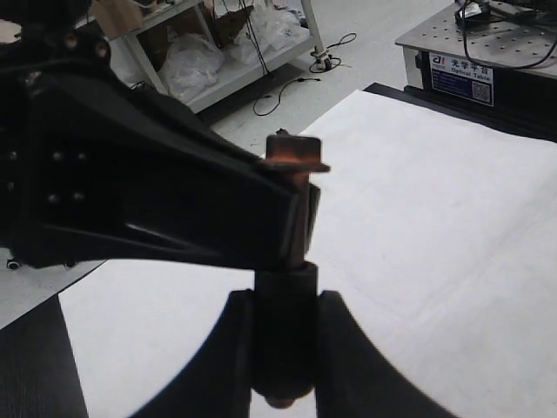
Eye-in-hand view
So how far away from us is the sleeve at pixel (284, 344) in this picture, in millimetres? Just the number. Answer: 105
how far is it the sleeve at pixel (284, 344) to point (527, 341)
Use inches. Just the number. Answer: 13.7
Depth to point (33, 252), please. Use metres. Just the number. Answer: 0.143
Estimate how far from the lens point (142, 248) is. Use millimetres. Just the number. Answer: 134
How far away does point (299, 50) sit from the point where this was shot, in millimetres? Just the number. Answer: 2364
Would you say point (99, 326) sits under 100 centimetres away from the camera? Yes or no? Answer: Yes
